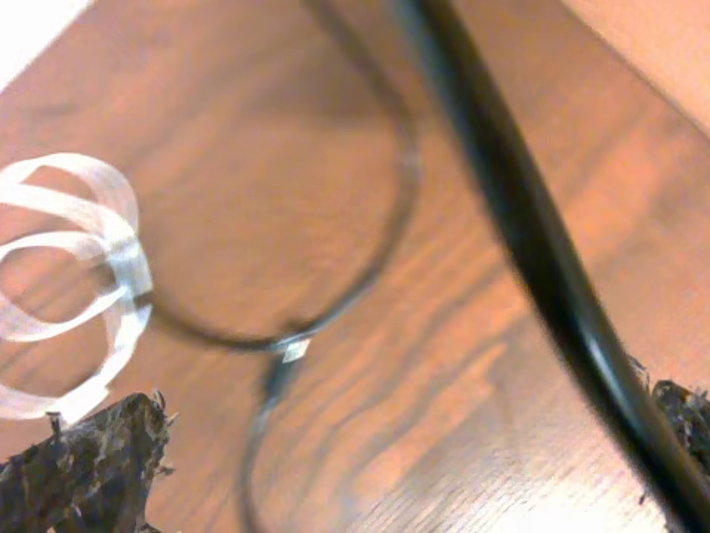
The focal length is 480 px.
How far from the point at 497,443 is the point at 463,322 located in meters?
0.068

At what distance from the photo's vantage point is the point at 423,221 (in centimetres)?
27.2

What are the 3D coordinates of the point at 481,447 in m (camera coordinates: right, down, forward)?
(0.069, 0.099, 0.257)

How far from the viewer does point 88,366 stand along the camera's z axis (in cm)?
30.2

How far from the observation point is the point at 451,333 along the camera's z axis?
10.40 inches

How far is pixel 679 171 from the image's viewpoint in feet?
0.813

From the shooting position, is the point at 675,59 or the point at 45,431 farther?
the point at 45,431

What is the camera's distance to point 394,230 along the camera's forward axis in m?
0.274

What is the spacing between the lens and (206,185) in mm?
297

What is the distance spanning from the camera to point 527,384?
0.836 ft

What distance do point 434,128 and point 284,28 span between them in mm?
112

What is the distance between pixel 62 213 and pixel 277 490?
0.215m

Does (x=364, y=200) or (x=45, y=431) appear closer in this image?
(x=364, y=200)

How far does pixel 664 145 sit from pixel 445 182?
12.1 cm

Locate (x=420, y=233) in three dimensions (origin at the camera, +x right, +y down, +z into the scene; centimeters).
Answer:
(3.8, -1.9, 27.2)

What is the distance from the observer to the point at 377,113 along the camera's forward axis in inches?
11.08

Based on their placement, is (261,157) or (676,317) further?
(261,157)
